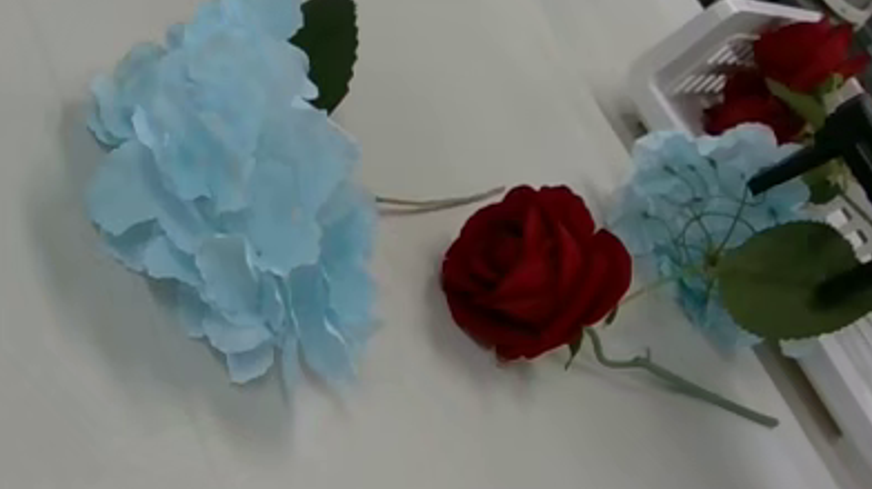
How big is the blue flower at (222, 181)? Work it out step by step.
Physical size: about 15.0 cm
Edges: (169, 31), (294, 380)
Size in pixels = sqrt((294 - 169)^2 + (380 - 31)^2) = 371 px
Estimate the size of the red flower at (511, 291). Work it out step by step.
Physical size: about 8.7 cm
Edges: (467, 334), (590, 218)
Size in pixels = sqrt((590 - 467)^2 + (334 - 218)^2) = 169 px
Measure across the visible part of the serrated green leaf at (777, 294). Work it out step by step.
Physical size: about 8.2 cm
Edges: (734, 321), (852, 250)
Size in pixels = sqrt((852 - 734)^2 + (321 - 250)^2) = 138 px
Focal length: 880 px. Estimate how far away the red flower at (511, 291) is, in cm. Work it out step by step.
Depth = focal length * physical size / size in pixels = 880 * 8.7 / 169 = 45.3 cm
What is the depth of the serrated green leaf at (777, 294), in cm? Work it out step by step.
Depth = focal length * physical size / size in pixels = 880 * 8.2 / 138 = 52.3 cm
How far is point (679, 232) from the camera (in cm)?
58.5
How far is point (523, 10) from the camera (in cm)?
71.5
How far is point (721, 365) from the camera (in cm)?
60.0
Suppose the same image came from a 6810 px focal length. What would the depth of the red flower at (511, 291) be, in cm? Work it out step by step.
Depth = focal length * physical size / size in pixels = 6810 * 8.7 / 169 = 350.6 cm
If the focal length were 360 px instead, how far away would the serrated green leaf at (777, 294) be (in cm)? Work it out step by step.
Depth = focal length * physical size / size in pixels = 360 * 8.2 / 138 = 21.4 cm
